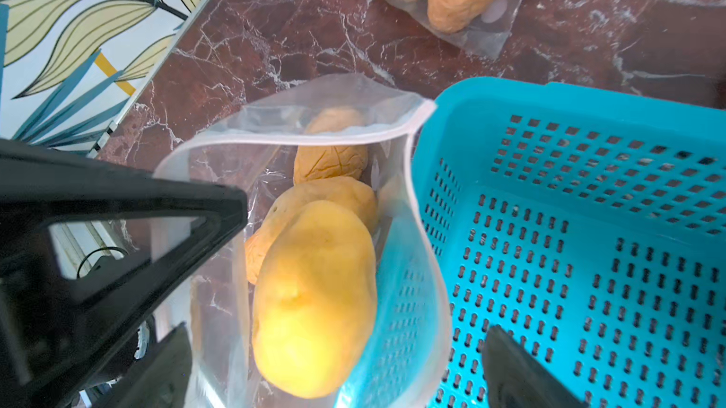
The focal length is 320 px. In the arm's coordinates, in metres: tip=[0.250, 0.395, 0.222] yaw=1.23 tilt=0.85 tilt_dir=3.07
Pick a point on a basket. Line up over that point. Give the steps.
Basket: pixel (608, 209)
Spot straight below the gripper: (381, 317)
Error right in the image ≈ 0.160 m
Error up in the image ≈ 0.067 m
Image right, in the arm's axes = (cos(yaw), sin(yaw)) = (cos(1.23), sin(1.23)) = (0.334, 0.942)
Image up, in the arm's axes = (-sin(yaw), cos(yaw)) = (-0.942, 0.334)
Move = error right × image right + error up × image up = 0.160 × (0.334, 0.942) + 0.067 × (-0.942, 0.334) = (-0.010, 0.173) m
Goal = tip + move = (0.250, 0.395) + (-0.010, 0.173) = (0.240, 0.568) m
Length of the move = √((-0.010)² + 0.173²) = 0.173 m
Lined up to begin with (within 0.02 m)? 0.173 ≥ 0.02, so no
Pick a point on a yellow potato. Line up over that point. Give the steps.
Yellow potato: pixel (315, 296)
Spot straight below the gripper: (381, 317)
Error right in the image ≈ -0.025 m
Error up in the image ≈ 0.010 m
Image right, in the arm's axes = (cos(yaw), sin(yaw)) = (cos(1.23), sin(1.23)) = (0.334, 0.942)
Image up, in the arm's axes = (-sin(yaw), cos(yaw)) = (-0.942, 0.334)
Move = error right × image right + error up × image up = -0.025 × (0.334, 0.942) + 0.010 × (-0.942, 0.334) = (-0.018, -0.020) m
Goal = tip + move = (0.250, 0.395) + (-0.018, -0.020) = (0.232, 0.375) m
Length of the move = √((-0.018)² + (-0.020)²) = 0.027 m
Lined up to begin with (within 0.02 m)? 0.027 ≥ 0.02, so no
